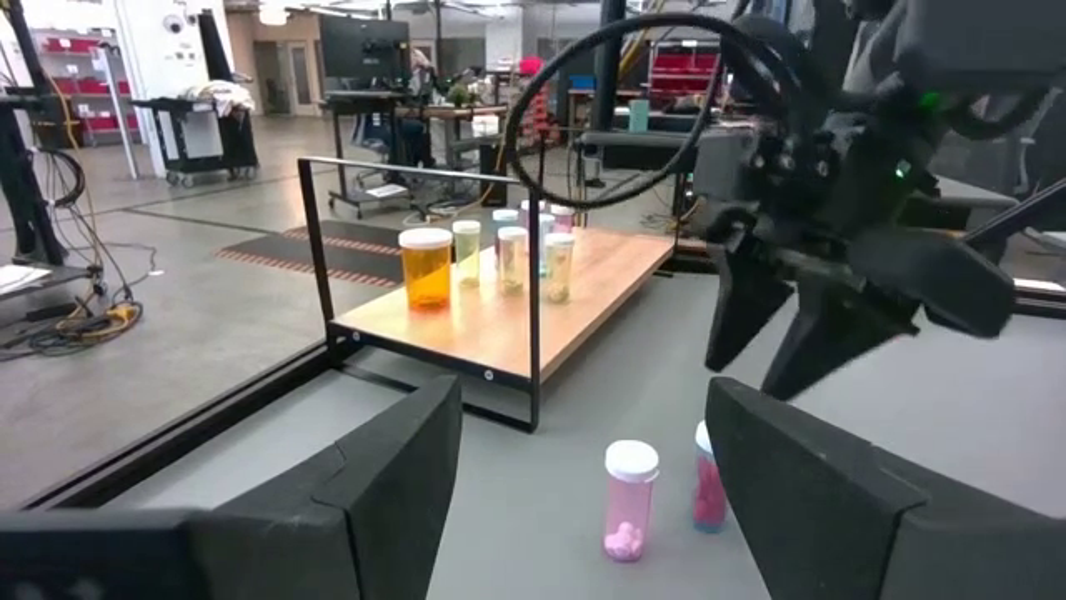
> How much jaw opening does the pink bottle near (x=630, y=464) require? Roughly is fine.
22 millimeters
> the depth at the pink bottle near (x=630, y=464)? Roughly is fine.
276 millimeters
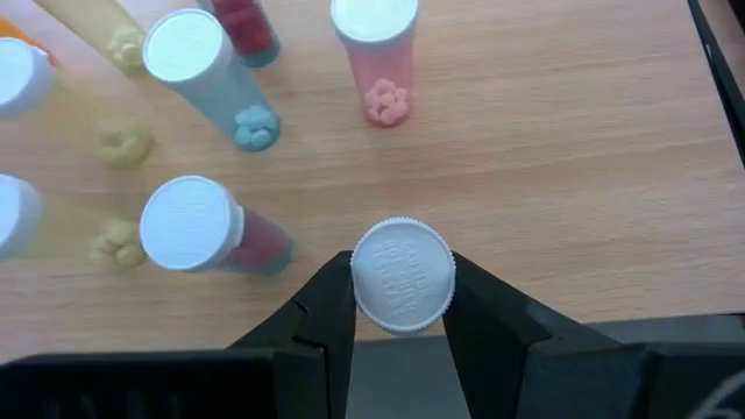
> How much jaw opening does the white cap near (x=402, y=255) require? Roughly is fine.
27 millimeters
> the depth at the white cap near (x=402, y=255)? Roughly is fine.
95 millimeters
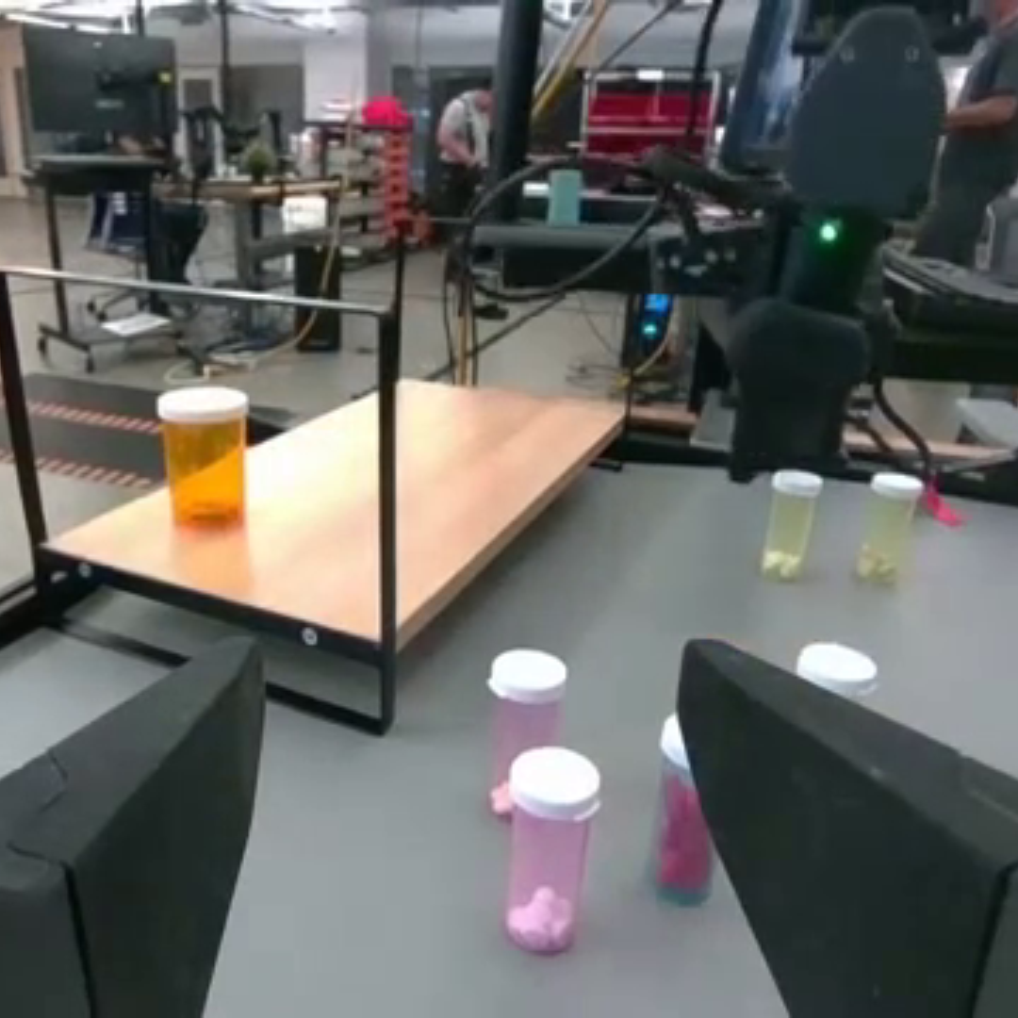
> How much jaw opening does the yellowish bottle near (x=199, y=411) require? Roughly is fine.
41 millimeters
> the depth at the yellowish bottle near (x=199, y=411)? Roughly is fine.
474 millimeters
